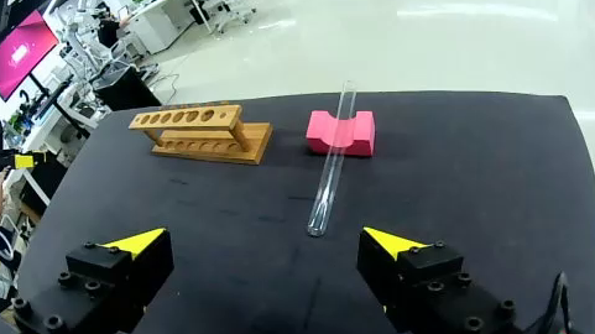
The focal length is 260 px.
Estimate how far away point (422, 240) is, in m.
0.219
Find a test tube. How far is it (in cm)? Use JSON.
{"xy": [330, 175], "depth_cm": 31.3}
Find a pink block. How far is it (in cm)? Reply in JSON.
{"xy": [355, 131], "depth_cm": 29.4}
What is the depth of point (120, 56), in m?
3.019
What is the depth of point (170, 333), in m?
0.242
